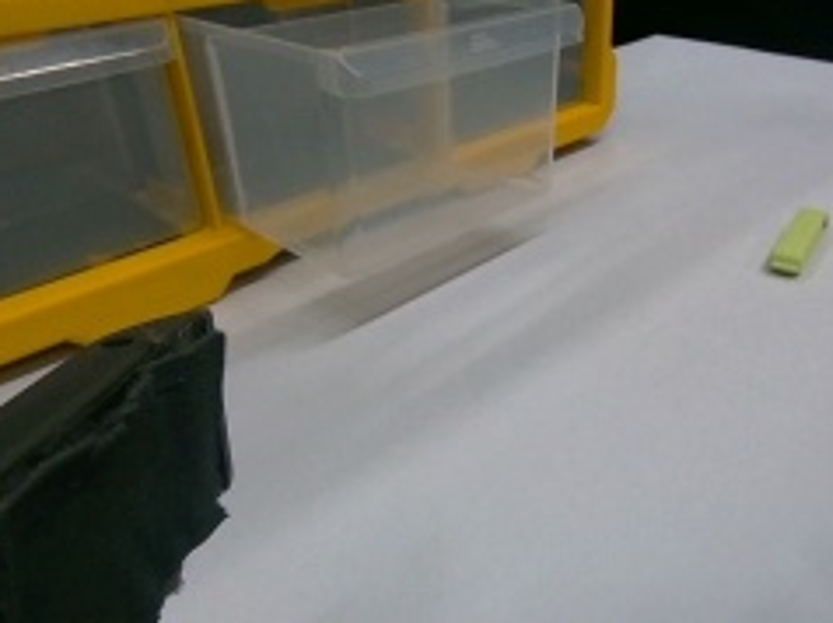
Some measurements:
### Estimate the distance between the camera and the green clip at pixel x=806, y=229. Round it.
Maybe 34 cm.

